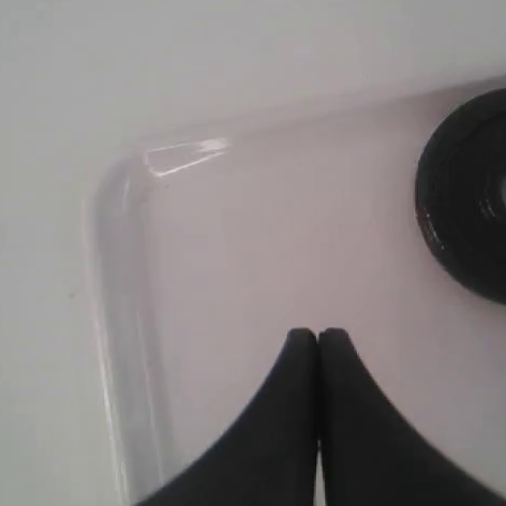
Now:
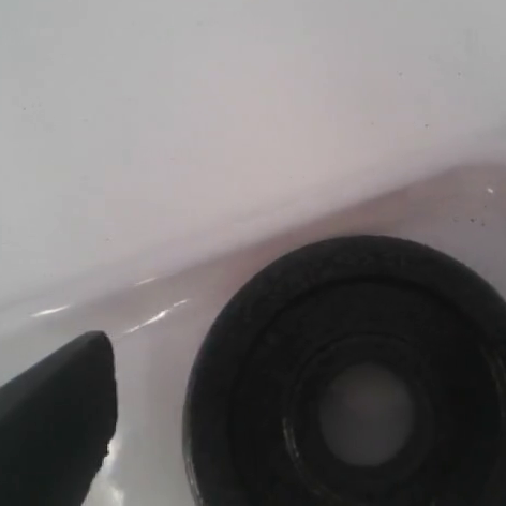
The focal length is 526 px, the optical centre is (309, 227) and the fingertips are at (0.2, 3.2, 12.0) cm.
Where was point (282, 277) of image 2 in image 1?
[486, 103]
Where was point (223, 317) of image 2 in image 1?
[447, 121]
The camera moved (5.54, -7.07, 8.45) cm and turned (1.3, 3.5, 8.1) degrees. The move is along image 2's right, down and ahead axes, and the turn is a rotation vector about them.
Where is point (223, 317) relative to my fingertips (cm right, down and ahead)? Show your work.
Match in image 1: (447, 121)
Lens distortion: small
Without the rotation = (447, 121) rotated by (-1.3, -3.5, -8.1) degrees = (398, 119)
Parallax in y = 119 - 317 = -198 px
Pixels from centre = 119 - 227 = -108 px
Depth = (focal length × move down - pixels from centre × move ahead) / parallax = (526 × (-7.07) - (-108) × 8.45) / (-198) = (-3718.82 - (-912.6)) / (-198) = -2806.22 / (-198) = 14.2 cm
Right of the camera = (x - centre x) × depth / focal length = (223 - 309) × 14.2 / 526 = -2.3 cm
Down from the camera = (y - centre y) × depth / focal length = (317 - 227) × 14.2 / 526 = 2.4 cm
From the fingertips = (right, down, depth) - fingertips = (-2.3, 2.4, 14.2) - (0.2, 3.2, 12.0) = (-2.5, -0.8, 2.2) cm
If I closed now, would that point be between the fingertips? no
